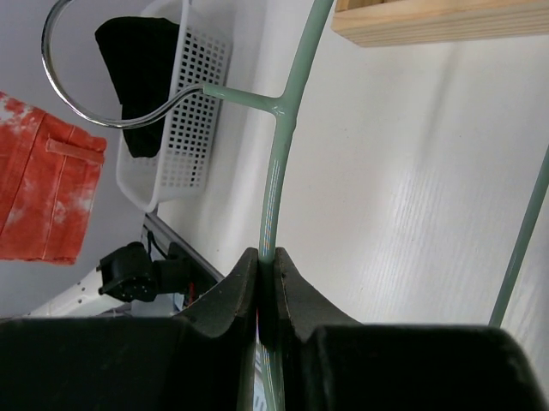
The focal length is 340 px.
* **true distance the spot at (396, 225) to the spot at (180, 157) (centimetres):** 36.3
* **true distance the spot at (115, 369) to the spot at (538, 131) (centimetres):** 28.9
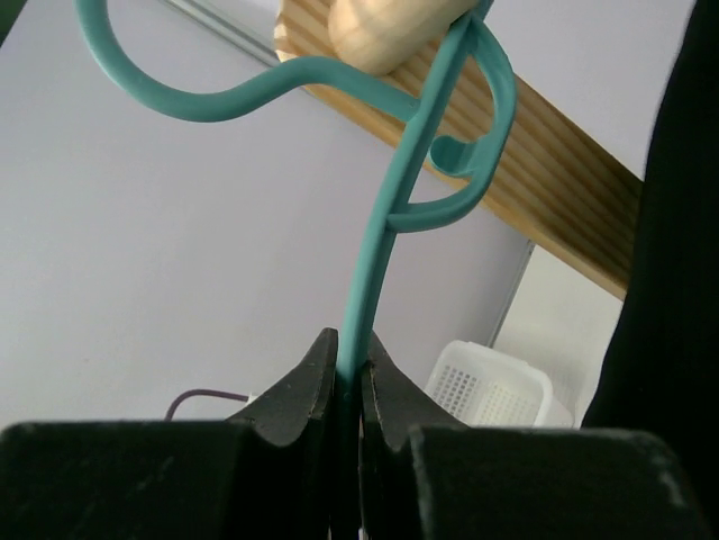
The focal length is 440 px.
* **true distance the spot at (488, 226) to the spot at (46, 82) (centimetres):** 80.0
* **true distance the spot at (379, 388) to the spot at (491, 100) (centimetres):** 11.9
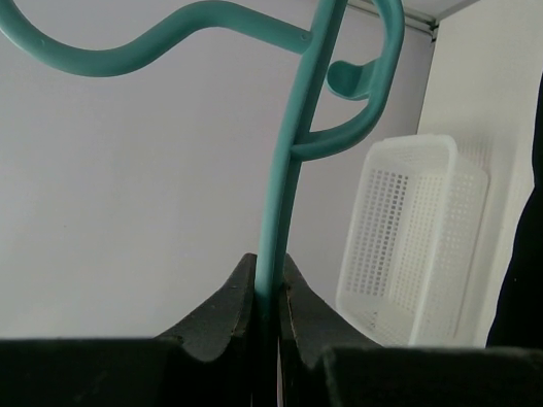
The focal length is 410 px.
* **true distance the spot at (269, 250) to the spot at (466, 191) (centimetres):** 55.8
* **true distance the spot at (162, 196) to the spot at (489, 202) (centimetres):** 58.3
